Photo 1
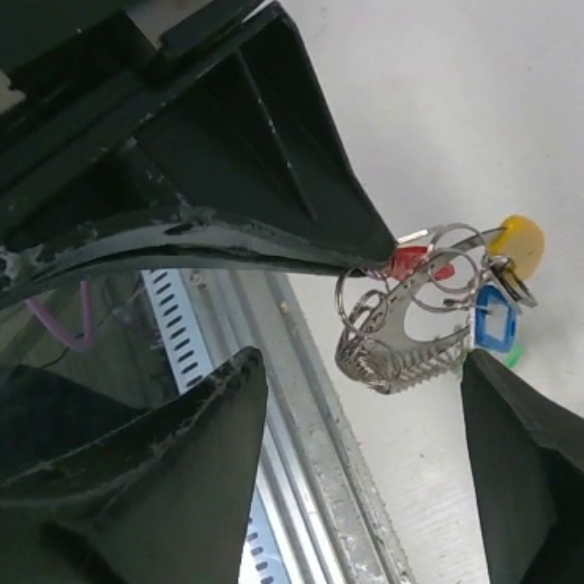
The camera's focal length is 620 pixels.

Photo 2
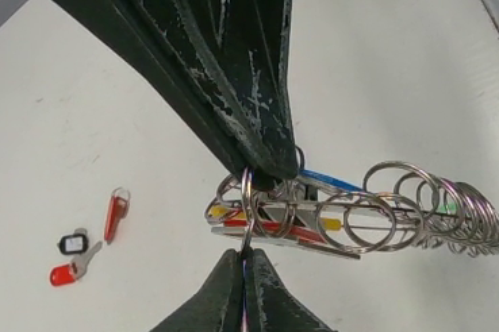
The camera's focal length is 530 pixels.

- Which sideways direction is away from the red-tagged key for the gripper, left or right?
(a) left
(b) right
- b
